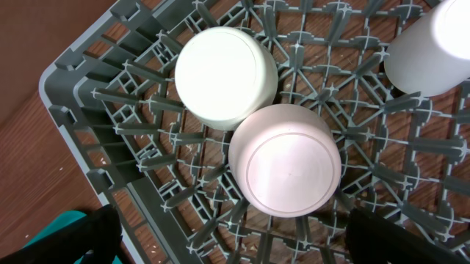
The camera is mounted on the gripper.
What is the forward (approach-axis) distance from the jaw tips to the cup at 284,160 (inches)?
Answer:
I'd say 4.5 in.
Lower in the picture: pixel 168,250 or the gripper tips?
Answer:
In the picture, pixel 168,250 appears lower than the gripper tips.
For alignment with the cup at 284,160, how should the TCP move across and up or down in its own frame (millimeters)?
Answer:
Move the gripper 46 mm right and 44 mm down.
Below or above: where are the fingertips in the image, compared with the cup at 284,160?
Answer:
In the image, the fingertips are below the cup at 284,160.
